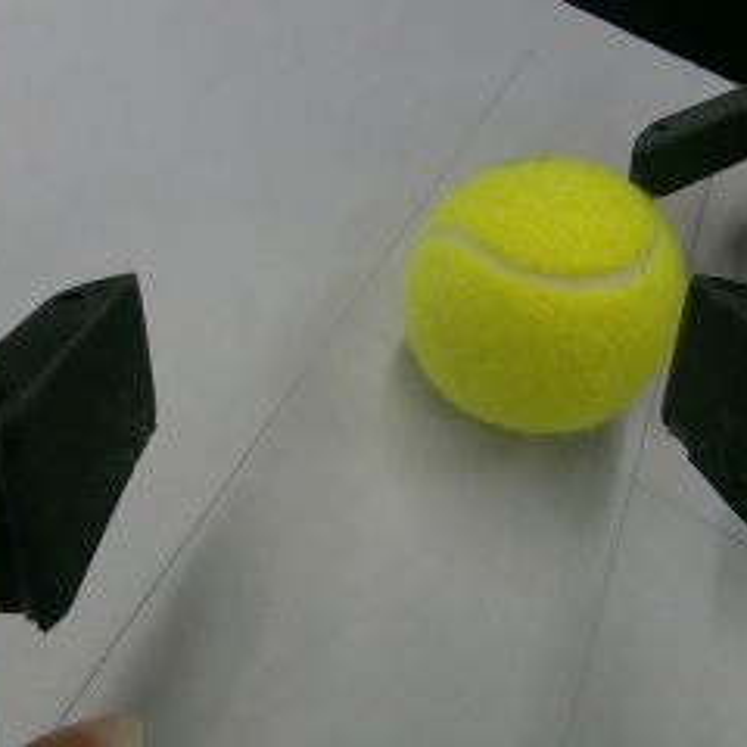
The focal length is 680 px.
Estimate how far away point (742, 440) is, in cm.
8.8
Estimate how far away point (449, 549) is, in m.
0.161
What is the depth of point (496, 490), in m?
0.174
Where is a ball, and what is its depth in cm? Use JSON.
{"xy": [546, 291], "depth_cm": 13.8}
